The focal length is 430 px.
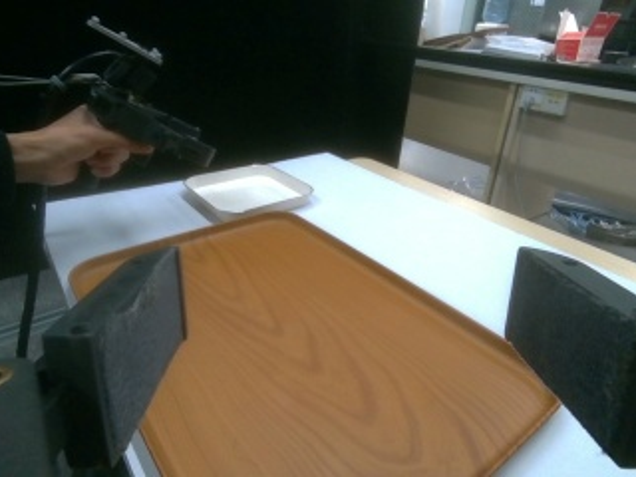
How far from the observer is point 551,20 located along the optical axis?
2635 millimetres

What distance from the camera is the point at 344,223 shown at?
561mm

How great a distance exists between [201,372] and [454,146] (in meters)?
1.96

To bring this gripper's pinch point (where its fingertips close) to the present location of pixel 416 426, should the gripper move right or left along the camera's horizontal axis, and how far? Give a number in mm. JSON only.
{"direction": "right", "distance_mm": 59}

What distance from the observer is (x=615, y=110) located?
149.8 centimetres

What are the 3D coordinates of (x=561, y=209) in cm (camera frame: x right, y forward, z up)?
(132.7, 237.8, 15.7)

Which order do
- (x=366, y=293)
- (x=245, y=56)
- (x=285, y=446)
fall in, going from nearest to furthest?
(x=285, y=446) → (x=366, y=293) → (x=245, y=56)

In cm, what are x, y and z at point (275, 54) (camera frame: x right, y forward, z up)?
(-10.8, 108.1, 46.2)

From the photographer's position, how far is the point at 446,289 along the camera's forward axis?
44.2 centimetres

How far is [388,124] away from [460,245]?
3.829 ft

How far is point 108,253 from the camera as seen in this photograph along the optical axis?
44.2 centimetres

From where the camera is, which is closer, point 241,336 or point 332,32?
point 241,336

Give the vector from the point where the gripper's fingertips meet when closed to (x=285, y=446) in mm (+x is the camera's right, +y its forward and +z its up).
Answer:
(-26, 155, -123)

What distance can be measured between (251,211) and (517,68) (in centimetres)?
155.7

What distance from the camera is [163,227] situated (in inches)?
20.47

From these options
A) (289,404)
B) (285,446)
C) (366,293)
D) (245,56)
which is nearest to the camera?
(285,446)

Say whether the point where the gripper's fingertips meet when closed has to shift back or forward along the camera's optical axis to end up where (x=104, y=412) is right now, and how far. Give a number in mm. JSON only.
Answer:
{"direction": "back", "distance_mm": 48}

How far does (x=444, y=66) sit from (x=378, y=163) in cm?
126.6

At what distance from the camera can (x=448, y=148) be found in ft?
6.85

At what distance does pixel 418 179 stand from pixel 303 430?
2.073 ft

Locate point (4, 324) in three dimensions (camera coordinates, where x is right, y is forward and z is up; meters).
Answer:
(-1.000, 1.346, -0.276)

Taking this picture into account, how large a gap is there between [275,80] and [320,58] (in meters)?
0.18

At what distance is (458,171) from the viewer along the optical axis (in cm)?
259.6

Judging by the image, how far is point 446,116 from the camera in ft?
6.70

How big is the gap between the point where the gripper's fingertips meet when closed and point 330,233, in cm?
42.4

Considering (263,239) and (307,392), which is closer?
(307,392)

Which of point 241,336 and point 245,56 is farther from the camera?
point 245,56
